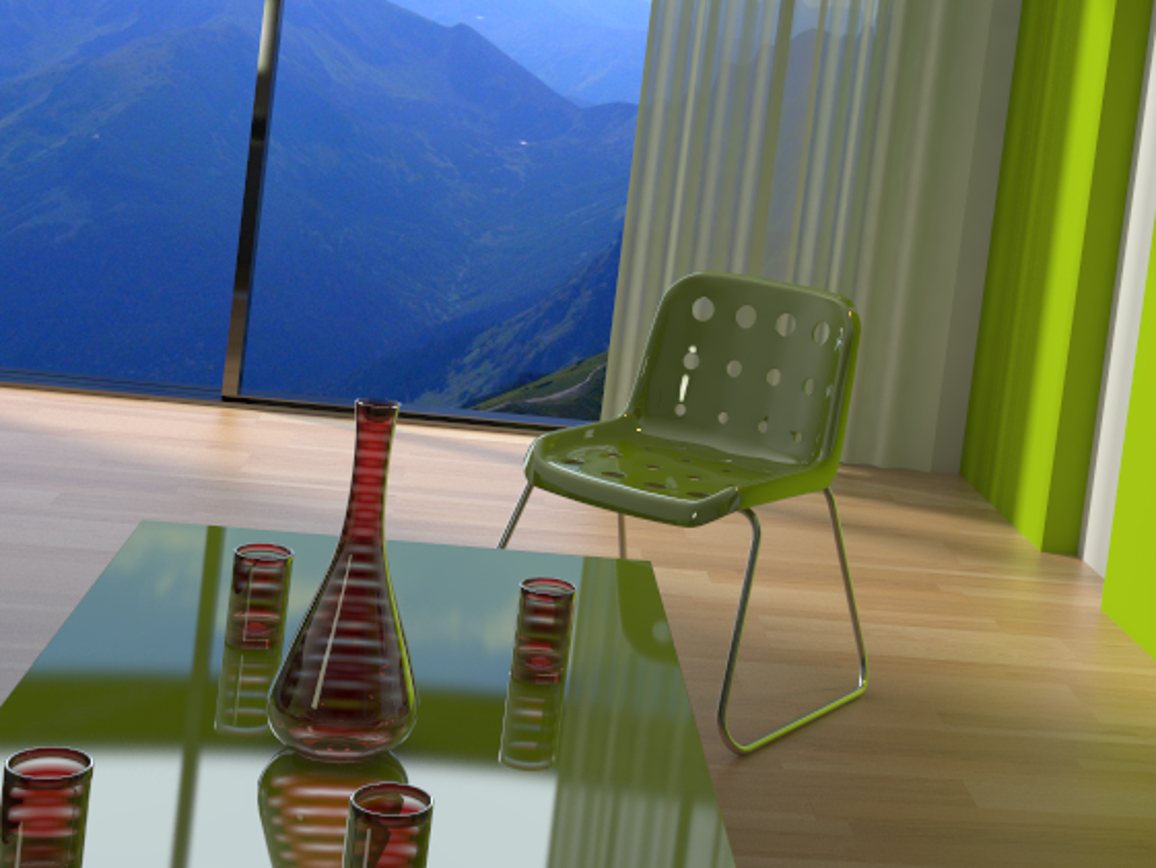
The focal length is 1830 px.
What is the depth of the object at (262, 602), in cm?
239.1
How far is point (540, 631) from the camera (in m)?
2.361
